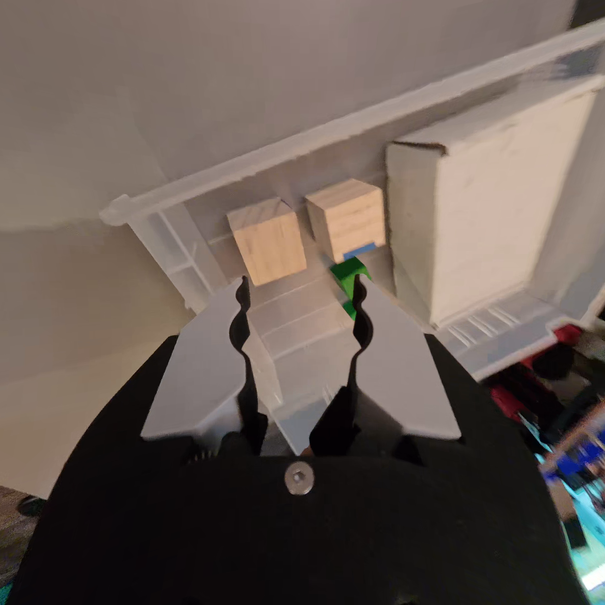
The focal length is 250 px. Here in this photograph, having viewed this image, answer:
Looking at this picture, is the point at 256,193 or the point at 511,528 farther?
the point at 256,193

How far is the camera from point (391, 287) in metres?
0.269

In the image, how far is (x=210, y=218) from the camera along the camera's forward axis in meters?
0.173

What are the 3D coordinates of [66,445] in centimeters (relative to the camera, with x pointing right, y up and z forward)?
(-22.9, -13.8, 24.6)

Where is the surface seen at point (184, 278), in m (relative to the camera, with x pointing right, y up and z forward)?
(-0.065, 0.013, 0.141)

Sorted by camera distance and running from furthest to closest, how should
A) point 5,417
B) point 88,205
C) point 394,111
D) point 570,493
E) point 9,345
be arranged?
point 570,493 → point 5,417 → point 9,345 → point 88,205 → point 394,111

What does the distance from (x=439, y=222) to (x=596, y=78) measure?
0.352 feet

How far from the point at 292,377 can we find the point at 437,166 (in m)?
0.209

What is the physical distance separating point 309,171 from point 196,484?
18.2cm

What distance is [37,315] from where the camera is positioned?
6.82 inches

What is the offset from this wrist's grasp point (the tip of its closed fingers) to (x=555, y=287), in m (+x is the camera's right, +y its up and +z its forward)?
(0.231, -0.001, 0.080)

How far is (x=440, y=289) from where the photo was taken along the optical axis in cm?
20.8

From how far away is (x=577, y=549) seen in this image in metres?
1.949

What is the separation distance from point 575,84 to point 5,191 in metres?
0.320

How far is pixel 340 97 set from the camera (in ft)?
0.520

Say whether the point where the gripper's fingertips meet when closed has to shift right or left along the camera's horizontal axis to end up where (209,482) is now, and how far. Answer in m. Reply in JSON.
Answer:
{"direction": "left", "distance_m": 0.018}

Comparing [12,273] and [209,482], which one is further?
[12,273]

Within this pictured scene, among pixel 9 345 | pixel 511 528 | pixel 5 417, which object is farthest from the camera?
pixel 5 417

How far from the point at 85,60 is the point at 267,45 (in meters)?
0.088

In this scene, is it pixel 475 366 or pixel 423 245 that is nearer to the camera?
pixel 423 245

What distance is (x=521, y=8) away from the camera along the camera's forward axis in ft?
0.534

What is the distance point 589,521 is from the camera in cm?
229.9

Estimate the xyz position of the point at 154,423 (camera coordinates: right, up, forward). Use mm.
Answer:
(-36, -30, 62)

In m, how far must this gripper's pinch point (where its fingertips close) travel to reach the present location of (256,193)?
0.071

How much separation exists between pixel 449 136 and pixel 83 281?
249 mm

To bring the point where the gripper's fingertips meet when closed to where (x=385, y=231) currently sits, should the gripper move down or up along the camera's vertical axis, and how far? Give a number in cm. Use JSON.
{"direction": "up", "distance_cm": 4.9}

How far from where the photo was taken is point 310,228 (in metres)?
0.200
